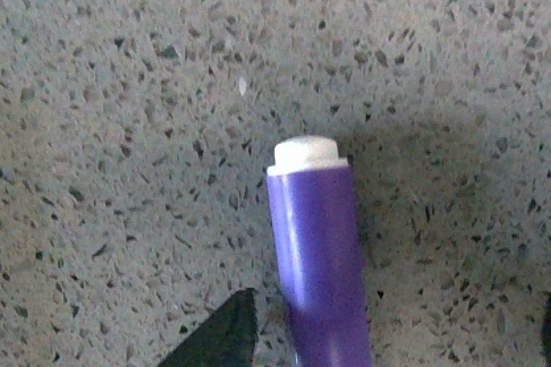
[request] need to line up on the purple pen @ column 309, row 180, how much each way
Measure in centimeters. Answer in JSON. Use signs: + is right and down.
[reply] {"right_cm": -1.5, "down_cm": -2.7}
